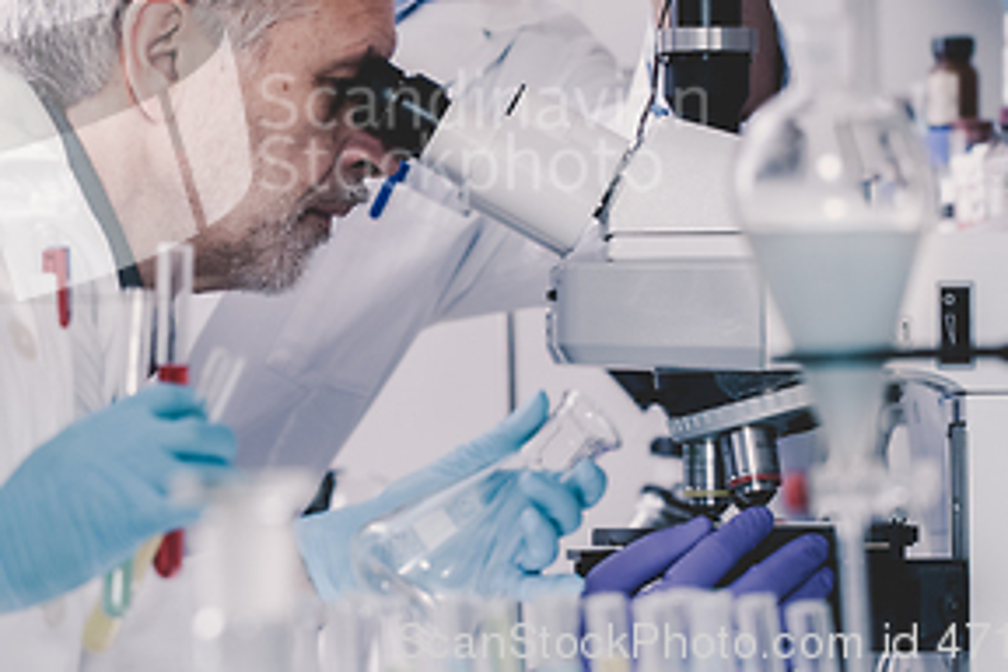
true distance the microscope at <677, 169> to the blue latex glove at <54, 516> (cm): 30
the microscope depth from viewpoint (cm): 101
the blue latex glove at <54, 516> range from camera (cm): 104
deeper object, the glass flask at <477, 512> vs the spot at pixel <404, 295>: spot at pixel <404, 295>
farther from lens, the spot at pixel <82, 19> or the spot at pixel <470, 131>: spot at pixel <82, 19>
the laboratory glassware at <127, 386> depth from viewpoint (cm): 119
